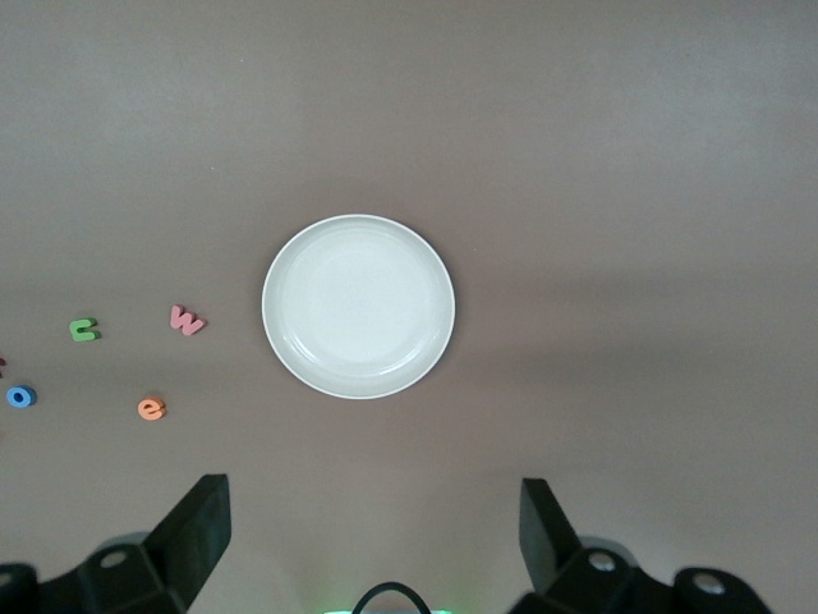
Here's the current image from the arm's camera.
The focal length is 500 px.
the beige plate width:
0.198 m
